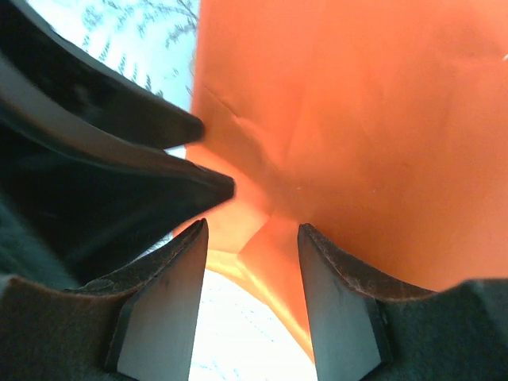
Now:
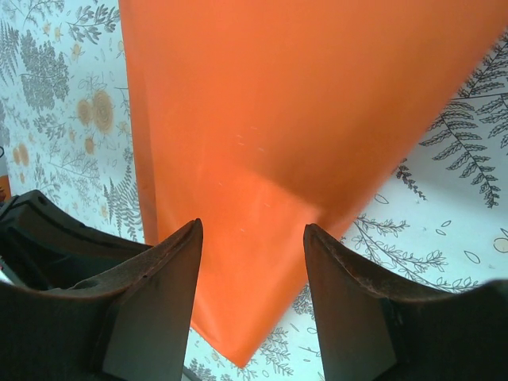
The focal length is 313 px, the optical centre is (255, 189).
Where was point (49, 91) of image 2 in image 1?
out of view
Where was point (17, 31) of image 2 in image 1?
out of view
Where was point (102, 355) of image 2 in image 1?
on the gripper
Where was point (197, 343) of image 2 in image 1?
hidden
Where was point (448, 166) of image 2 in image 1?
out of view
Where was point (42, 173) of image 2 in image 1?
out of view
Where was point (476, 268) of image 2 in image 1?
out of view
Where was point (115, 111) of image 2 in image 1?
out of view
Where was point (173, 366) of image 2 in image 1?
on the gripper
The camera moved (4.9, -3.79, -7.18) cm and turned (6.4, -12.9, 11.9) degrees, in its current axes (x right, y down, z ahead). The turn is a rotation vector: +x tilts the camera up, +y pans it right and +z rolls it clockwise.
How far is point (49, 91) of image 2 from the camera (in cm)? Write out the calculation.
In image 1: out of view, so can't triangulate
Estimated depth ≈ 40.7 cm
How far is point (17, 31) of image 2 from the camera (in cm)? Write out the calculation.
In image 1: out of view, so can't triangulate
Estimated depth ≈ 43.1 cm
